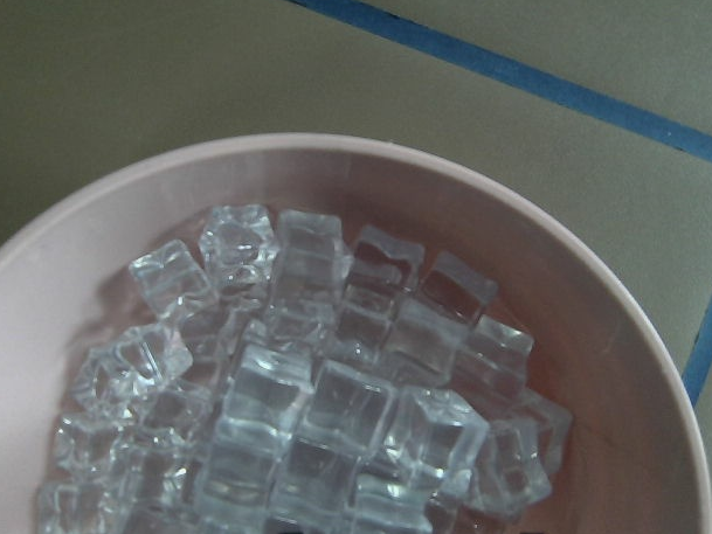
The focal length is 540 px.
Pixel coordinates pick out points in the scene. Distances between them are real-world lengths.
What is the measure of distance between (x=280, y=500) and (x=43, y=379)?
0.083 m

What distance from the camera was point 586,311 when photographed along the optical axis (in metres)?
0.146

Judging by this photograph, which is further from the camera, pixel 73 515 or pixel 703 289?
pixel 703 289

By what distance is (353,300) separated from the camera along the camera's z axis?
0.576 feet

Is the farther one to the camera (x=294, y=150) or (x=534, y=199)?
(x=534, y=199)

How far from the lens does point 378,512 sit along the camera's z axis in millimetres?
167

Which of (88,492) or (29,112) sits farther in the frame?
(29,112)

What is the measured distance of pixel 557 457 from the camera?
0.181 metres

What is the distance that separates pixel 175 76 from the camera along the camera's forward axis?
8.62 inches

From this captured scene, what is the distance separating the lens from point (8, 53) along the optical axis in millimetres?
217

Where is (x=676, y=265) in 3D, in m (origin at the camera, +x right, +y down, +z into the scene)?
(0.135, 0.000, 0.226)

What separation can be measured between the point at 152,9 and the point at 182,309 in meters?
0.128

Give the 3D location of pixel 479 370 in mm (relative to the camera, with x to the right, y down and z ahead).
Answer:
(40, 34, 175)

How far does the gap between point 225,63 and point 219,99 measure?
0.015m

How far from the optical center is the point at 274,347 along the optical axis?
0.174 meters

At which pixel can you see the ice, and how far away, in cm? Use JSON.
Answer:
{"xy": [340, 396], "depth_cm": 17.0}

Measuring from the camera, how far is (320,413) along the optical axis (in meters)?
0.170
